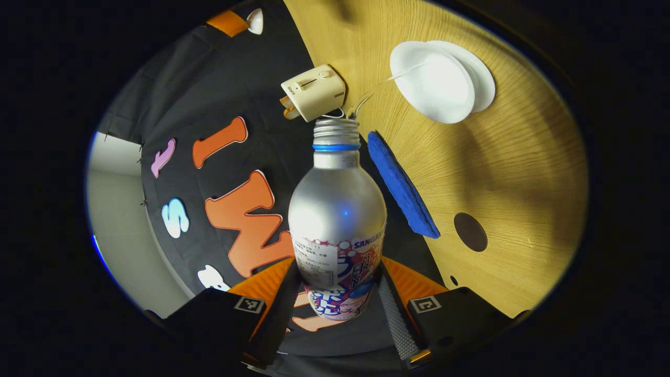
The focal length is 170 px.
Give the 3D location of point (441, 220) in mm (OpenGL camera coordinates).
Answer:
(249, -76, -334)

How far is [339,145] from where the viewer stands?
0.090 m

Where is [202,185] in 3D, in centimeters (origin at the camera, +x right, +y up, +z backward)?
(-59.1, 3.7, -56.9)

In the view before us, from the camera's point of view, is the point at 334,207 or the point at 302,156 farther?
the point at 302,156

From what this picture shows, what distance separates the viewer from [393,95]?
0.771 ft

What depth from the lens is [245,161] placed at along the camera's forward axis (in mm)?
580

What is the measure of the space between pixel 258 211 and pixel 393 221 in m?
0.468

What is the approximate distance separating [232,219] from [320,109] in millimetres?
537

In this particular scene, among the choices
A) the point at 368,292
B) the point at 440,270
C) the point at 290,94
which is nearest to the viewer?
the point at 368,292

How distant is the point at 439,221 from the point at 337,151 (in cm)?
37.2

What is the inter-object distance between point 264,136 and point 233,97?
25.7cm

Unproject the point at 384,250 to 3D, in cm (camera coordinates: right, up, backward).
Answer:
(16.6, -22.1, -51.9)

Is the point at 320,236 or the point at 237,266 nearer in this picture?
the point at 320,236

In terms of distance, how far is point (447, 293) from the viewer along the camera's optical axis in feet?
0.198

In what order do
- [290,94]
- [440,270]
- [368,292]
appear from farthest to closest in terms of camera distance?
1. [440,270]
2. [290,94]
3. [368,292]

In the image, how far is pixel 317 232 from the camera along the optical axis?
8.6 centimetres

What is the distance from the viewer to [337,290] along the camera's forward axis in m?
0.098

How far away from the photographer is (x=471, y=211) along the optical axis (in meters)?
0.209

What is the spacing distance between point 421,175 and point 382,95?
0.206 metres

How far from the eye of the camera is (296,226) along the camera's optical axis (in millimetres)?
94

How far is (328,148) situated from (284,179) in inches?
20.25

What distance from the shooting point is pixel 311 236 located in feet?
0.287

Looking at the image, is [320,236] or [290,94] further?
[290,94]
